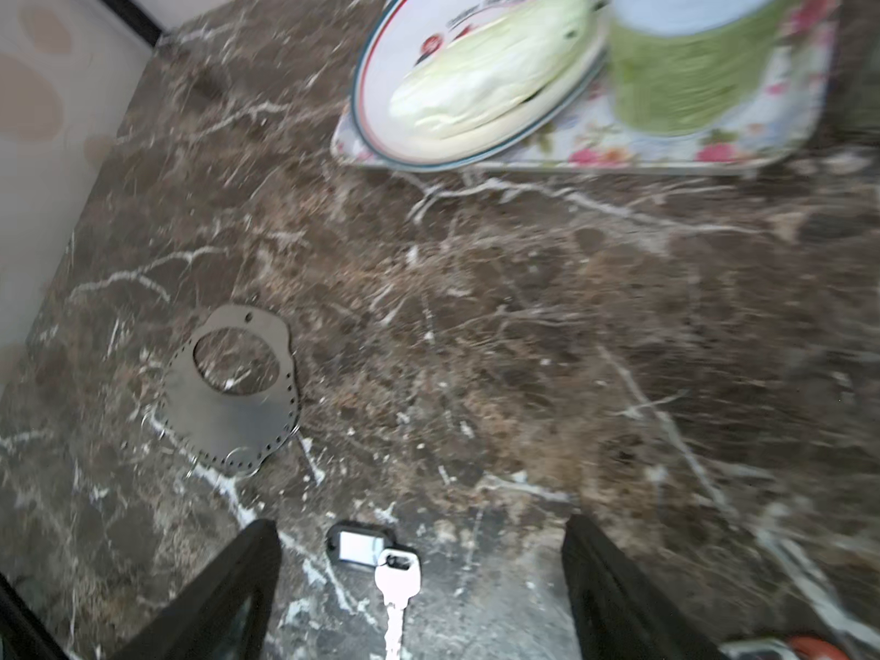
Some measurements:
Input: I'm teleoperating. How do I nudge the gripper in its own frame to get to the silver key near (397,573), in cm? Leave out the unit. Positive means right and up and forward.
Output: -1.3, -11.5, 6.2
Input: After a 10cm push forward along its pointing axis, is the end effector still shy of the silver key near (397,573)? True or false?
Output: False
